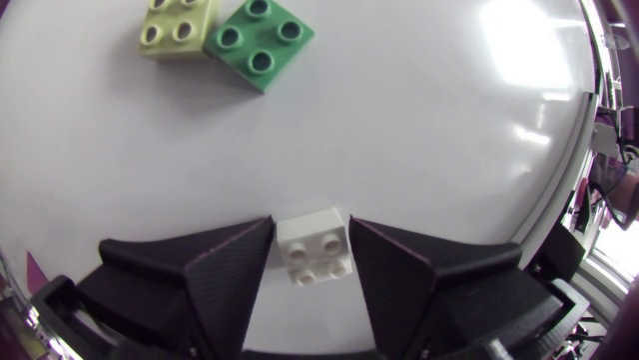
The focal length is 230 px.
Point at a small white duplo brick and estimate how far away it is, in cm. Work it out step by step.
Location: (314, 248)
Edges: (281, 257), (347, 239)
Apparent span = √((347 − 281)² + (257 − 239)²) = 68 px
Real span ≈ 3.2 cm
Distance = focal length × real span / apparent span = 230 × 3.2 / 68 = 10.8 cm
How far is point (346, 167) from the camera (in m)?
0.113
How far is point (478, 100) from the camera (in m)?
0.116
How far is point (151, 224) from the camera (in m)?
0.105
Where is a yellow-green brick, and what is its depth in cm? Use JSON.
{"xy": [179, 23], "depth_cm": 6.6}
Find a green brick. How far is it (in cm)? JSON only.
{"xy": [259, 40], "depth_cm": 7.5}
